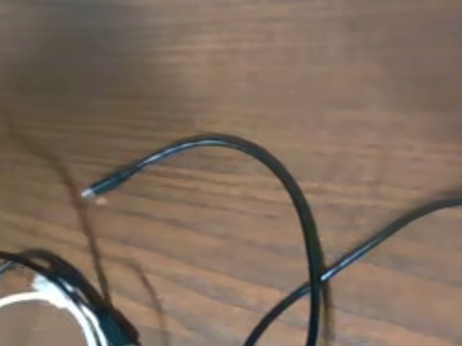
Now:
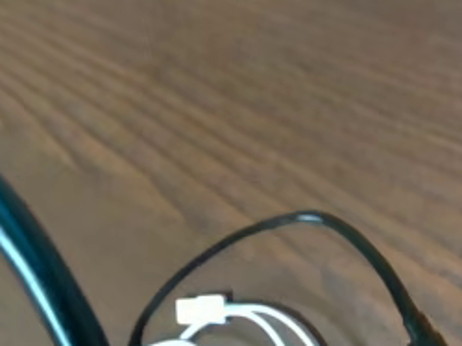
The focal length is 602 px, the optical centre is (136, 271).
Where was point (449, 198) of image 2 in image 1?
[105, 205]
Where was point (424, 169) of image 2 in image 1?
[86, 190]
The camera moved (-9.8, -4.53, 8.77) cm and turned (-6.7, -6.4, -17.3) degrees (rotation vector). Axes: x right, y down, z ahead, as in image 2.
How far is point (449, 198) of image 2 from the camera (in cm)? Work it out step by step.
Match in image 1: (105, 205)
Lens distortion: small
Corrected for the turn = (105, 205) rotated by (6.7, 6.4, 17.3) degrees = (204, 137)
Parallax in x = 204 - 449 = -245 px
Pixels from centre = 204 - 136 = 68 px
Depth = (focal length * move right - pixels from centre * move ahead) / parallax = (602 * (-9.8) - 68 * 8.77) / (-245) = (-5899.6 - 596.36) / (-245) = -6495.96 / (-245) = 26.5 cm
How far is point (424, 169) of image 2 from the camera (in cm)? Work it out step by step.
Match in image 1: (86, 190)
Lens distortion: small
Corrected for the turn = (86, 190) rotated by (6.7, 6.4, 17.3) degrees = (190, 117)
Parallax in x = 190 - 424 = -234 px
Pixels from centre = 190 - 136 = 54 px
Depth = (focal length * move right - pixels from centre * move ahead) / parallax = (602 * (-9.8) - 54 * 8.77) / (-234) = (-5899.6 - 473.58) / (-234) = -6373.18 / (-234) = 27.2 cm
